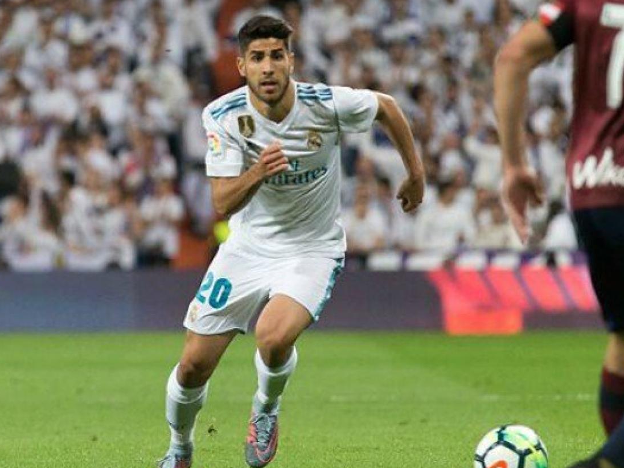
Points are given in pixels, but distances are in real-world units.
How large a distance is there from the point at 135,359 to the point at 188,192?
1086 cm

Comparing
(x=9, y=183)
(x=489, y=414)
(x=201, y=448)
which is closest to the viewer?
(x=201, y=448)

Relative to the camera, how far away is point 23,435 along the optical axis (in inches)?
785

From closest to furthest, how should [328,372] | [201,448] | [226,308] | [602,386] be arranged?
[602,386]
[226,308]
[201,448]
[328,372]

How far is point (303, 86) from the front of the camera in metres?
16.2

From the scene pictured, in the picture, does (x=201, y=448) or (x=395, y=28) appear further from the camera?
(x=395, y=28)

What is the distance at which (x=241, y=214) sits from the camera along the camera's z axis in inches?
651

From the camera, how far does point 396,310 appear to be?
1553 inches

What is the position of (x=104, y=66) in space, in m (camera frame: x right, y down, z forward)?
(-2.75, -2.21, 45.08)

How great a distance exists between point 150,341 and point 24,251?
4505mm

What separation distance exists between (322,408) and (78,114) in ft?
68.5

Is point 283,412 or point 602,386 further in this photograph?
point 283,412

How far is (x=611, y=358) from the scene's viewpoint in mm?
11977

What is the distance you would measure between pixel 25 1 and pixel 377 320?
9834 millimetres

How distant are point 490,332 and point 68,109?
307 inches

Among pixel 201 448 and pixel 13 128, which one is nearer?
pixel 201 448

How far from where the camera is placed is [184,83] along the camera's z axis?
44587 mm

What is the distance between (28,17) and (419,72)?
18.1ft

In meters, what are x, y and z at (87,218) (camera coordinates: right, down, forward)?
(-2.73, -0.18, 41.57)

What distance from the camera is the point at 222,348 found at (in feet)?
51.1

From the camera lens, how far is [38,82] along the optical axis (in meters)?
45.2

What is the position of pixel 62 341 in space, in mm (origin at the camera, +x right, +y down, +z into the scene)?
(-2747, 1190, 37567)

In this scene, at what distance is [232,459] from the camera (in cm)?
1756
